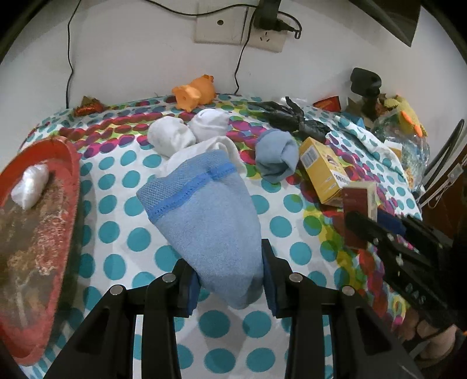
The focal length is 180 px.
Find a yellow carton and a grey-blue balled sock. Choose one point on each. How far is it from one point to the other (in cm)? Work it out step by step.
Yellow carton: pixel (322, 169), depth ≈ 18.5 cm
Grey-blue balled sock: pixel (276, 159), depth ≈ 18.1 cm
Gap across the image ≈ 5.7 cm
Depth gap = 18.5 - 18.1 = 0.4 cm
Total distance = √(gap across the image² + depth gap²) = √(5.7² + 0.4²) = 5.7 cm
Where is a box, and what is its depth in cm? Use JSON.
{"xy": [360, 201], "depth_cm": 12.8}
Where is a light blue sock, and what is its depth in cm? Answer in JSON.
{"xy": [204, 221], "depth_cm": 9.0}
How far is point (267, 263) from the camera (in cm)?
9.2
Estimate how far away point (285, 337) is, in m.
0.11
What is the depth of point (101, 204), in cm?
15.7
